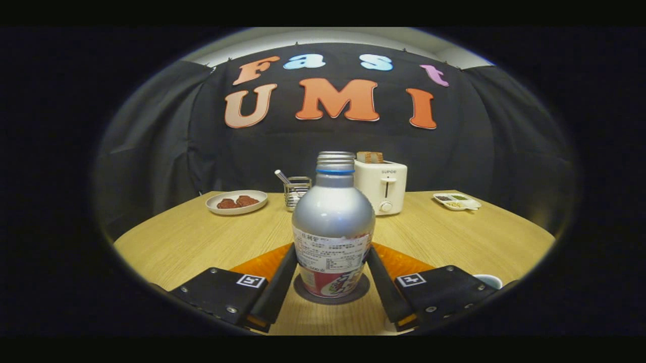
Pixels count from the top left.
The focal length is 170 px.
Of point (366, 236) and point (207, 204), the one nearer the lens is point (366, 236).
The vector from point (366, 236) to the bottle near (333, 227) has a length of 29 millimetres.
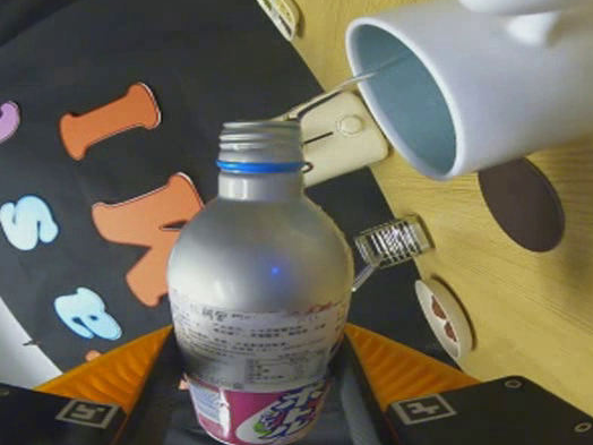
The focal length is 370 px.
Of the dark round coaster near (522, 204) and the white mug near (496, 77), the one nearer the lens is the white mug.
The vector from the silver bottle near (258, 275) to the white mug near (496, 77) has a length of 99 millimetres.
